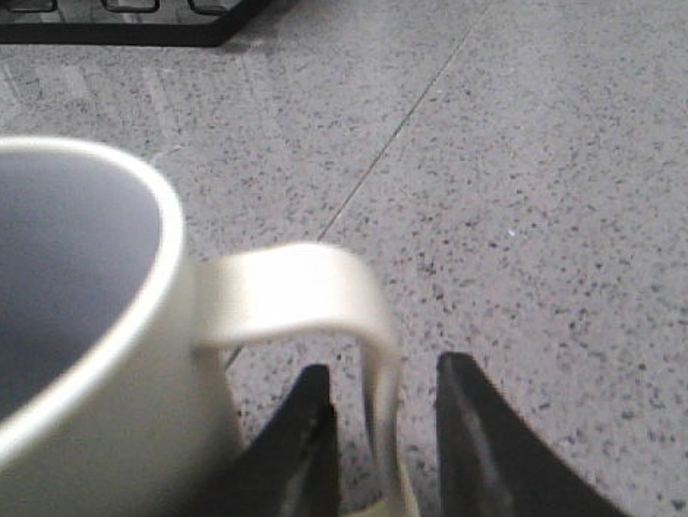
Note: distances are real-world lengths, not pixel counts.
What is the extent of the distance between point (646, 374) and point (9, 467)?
0.16m

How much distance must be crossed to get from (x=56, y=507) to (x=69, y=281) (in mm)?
55

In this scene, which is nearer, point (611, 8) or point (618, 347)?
point (618, 347)

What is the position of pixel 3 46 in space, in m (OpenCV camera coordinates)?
(-0.213, -0.134, 0.458)

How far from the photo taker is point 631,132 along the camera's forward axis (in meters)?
0.28

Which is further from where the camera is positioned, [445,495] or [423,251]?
[423,251]

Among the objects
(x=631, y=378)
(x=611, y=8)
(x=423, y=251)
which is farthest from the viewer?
(x=611, y=8)

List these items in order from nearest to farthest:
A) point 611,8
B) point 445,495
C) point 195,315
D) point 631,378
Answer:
point 195,315
point 445,495
point 631,378
point 611,8

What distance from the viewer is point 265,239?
0.26 m

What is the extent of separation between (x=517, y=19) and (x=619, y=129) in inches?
5.40

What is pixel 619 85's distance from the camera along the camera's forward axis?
31.5 cm

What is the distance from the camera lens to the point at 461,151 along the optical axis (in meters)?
0.29

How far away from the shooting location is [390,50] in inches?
15.06

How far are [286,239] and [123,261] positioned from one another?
142 mm

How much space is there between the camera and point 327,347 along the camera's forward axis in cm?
21.0

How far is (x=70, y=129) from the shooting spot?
351 mm

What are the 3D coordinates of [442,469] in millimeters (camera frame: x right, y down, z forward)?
(16, 33, 115)

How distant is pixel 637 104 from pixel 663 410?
0.17 meters

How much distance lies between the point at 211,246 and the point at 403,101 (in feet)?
0.41

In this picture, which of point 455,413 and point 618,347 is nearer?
point 455,413

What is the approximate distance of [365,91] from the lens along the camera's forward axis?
0.34 meters

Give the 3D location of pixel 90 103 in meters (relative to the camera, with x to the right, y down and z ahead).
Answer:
(-0.130, -0.080, 0.374)

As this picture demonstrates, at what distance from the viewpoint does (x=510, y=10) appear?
406 millimetres
